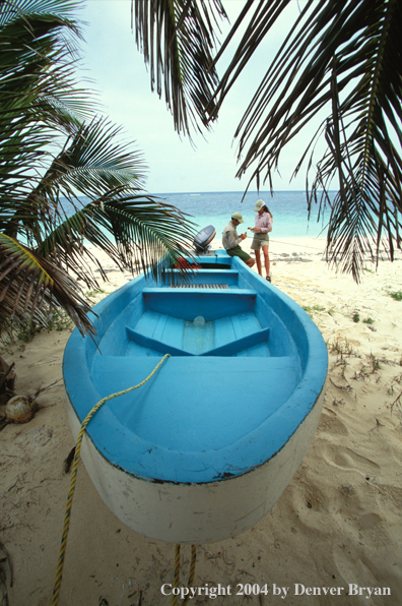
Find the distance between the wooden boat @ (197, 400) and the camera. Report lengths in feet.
7.4
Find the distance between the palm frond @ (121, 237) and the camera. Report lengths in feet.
9.8
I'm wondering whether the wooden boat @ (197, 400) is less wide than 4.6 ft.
No
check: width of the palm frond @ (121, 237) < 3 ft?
Yes
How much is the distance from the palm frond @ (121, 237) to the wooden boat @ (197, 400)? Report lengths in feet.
5.3
